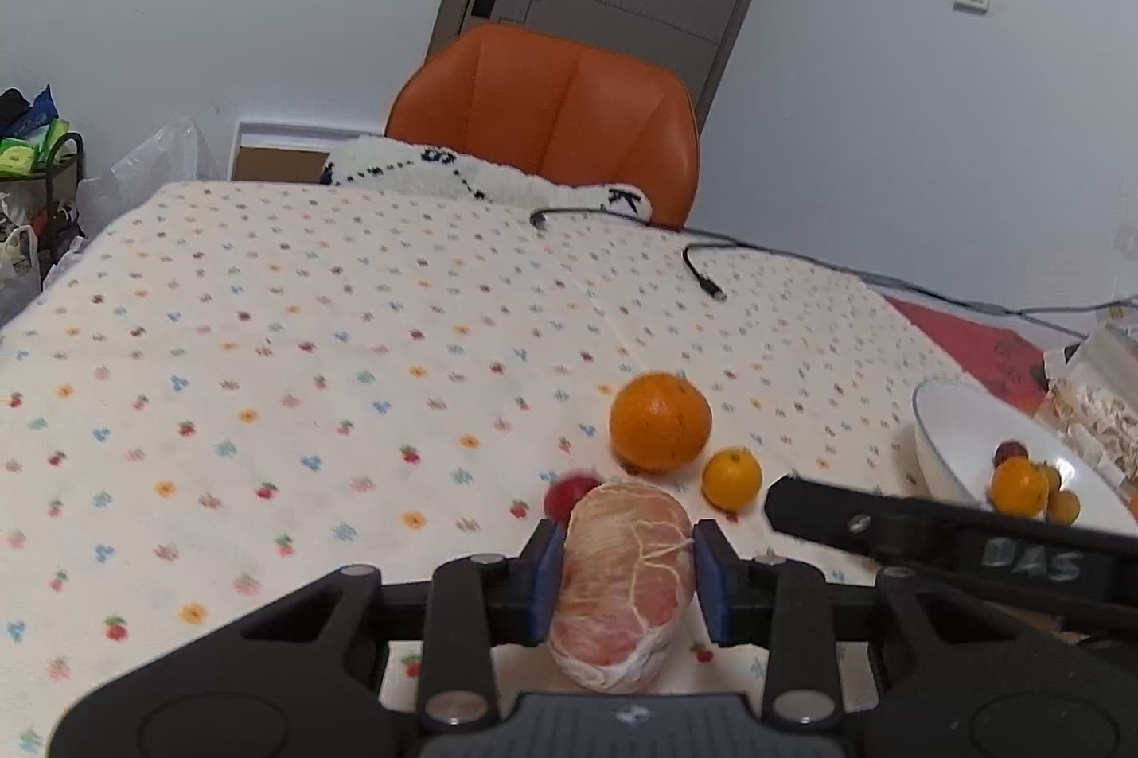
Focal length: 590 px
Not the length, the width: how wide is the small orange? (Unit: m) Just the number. 0.027
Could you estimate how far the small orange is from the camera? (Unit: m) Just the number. 0.234
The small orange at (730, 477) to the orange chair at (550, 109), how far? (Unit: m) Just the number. 0.805
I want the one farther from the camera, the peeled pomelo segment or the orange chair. orange chair
